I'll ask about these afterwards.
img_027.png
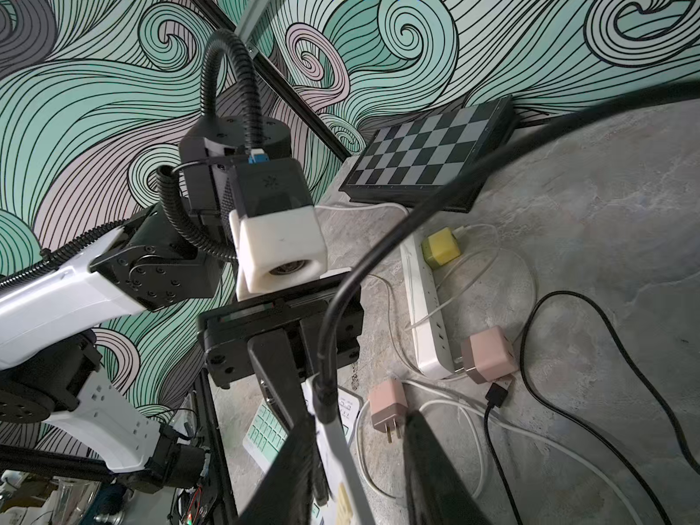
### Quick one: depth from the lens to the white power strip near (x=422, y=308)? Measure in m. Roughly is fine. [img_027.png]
roughly 0.36m

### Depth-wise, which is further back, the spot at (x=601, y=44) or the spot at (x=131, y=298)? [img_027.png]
the spot at (x=601, y=44)

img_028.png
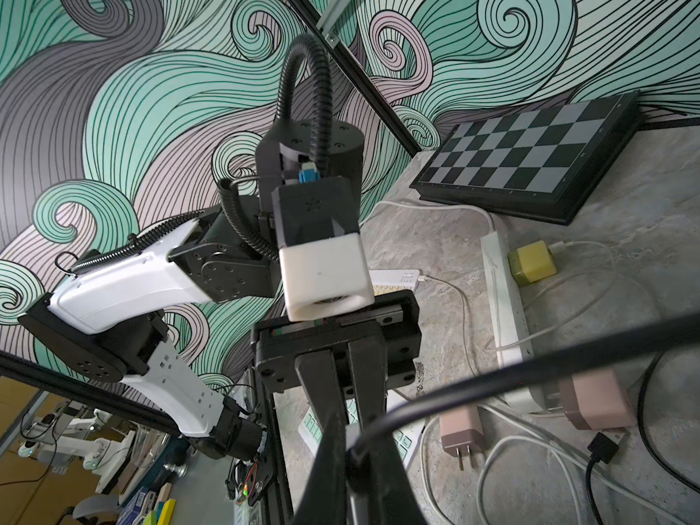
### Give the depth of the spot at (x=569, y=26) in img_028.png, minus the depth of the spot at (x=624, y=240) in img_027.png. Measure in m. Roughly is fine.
0.11m

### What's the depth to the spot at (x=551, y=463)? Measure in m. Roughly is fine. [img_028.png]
roughly 0.27m

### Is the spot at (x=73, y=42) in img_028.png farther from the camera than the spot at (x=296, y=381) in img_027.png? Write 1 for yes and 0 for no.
1

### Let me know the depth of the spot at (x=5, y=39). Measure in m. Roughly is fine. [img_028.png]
roughly 0.56m

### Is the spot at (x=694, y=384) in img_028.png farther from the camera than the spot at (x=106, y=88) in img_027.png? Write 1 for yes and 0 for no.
0

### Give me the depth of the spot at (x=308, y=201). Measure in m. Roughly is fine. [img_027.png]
roughly 0.13m

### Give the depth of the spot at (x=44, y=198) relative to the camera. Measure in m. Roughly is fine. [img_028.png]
roughly 0.64m

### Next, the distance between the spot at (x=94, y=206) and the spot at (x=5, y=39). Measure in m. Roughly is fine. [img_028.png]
roughly 0.31m

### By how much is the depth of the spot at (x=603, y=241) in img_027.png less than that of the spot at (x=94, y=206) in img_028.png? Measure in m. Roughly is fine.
0.39m

